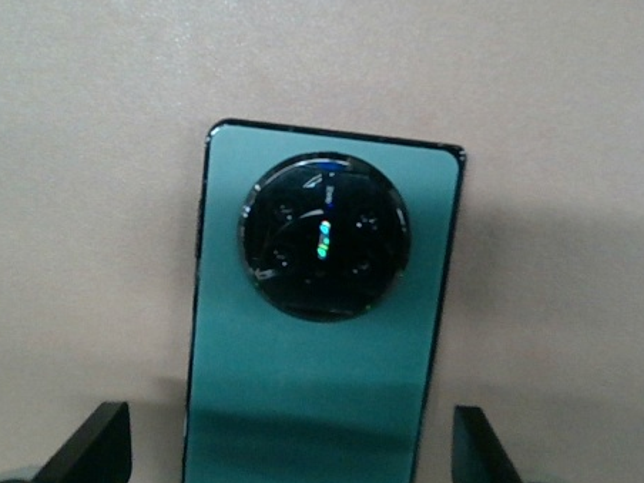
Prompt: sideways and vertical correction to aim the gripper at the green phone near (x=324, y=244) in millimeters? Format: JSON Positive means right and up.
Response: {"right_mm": 8, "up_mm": 55}

